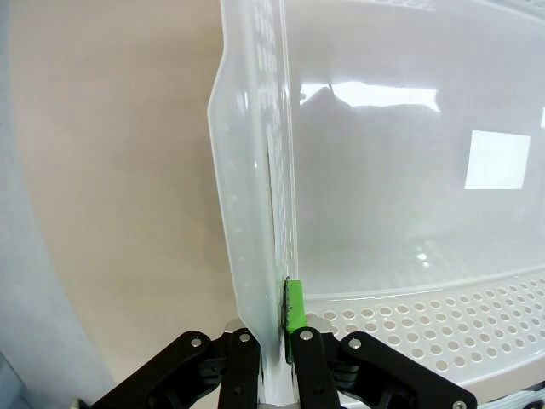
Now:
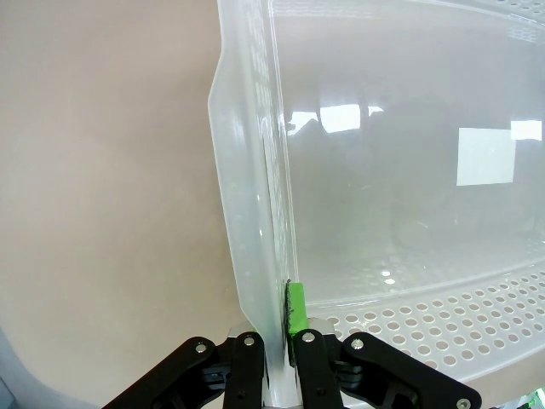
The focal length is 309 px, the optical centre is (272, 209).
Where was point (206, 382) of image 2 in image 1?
on the gripper
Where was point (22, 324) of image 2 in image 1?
hidden
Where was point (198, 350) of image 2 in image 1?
on the gripper
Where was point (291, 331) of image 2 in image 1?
on the gripper
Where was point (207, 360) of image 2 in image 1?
on the gripper
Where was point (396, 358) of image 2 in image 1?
on the gripper
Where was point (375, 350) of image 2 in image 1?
on the gripper
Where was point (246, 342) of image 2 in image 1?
on the gripper
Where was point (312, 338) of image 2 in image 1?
on the gripper
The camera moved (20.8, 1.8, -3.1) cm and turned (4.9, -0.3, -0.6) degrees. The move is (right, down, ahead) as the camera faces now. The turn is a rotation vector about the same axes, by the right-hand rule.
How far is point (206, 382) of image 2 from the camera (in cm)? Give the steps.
Same point in image 1: it moves with the camera, so can't triangulate
Depth by eye ≈ 9.2 cm
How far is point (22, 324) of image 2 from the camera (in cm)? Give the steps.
Same point in image 1: hidden, so can't triangulate
Depth by eye ≈ 27.0 cm
